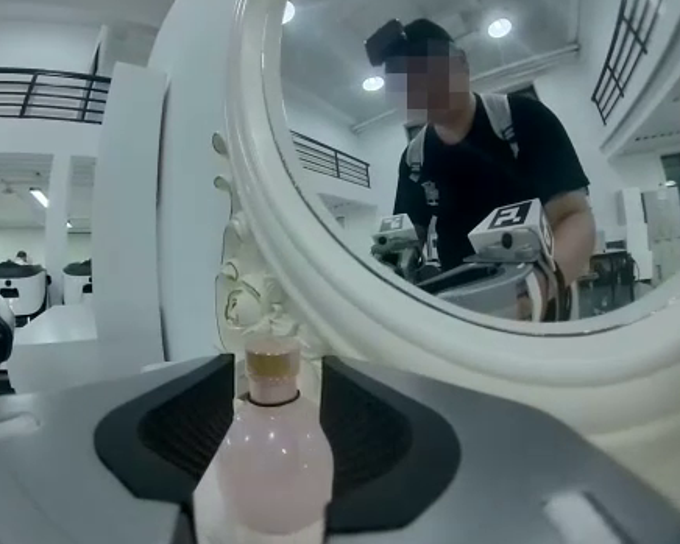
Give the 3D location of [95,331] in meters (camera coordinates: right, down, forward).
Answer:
(-0.851, 0.249, 0.560)

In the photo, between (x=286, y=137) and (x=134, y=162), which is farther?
(x=134, y=162)

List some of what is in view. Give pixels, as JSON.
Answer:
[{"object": "small bottle", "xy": [270, 457]}]

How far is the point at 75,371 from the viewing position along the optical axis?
0.477 metres

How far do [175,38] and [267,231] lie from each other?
5.054 feet

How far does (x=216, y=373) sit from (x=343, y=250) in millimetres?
131

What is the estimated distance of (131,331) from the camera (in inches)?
25.00

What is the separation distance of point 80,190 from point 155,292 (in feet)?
11.802

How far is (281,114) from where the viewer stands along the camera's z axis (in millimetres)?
231

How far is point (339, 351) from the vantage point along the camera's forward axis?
0.531ft

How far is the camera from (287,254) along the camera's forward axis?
0.182 metres

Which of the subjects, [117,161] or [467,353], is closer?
[467,353]

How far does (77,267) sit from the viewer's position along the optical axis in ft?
4.048

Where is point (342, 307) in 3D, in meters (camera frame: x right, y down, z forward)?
(0.002, 0.023, 0.156)

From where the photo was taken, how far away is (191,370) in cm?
7.3

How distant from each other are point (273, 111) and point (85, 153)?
3.243m

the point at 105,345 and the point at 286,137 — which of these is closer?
the point at 286,137

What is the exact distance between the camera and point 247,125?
21.7 centimetres
